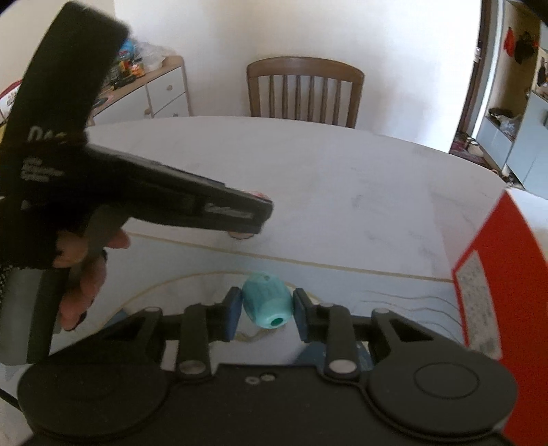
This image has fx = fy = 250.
**Distance between point 203,106 and the patterned mat at 394,292 please**
Approx. 1.187 meters.

**Distance between point 317,201 and point 251,109 please**
Approx. 0.829 meters.

**Distance between point 182,328 and point 428,105 please**
Approx. 1.231 meters.

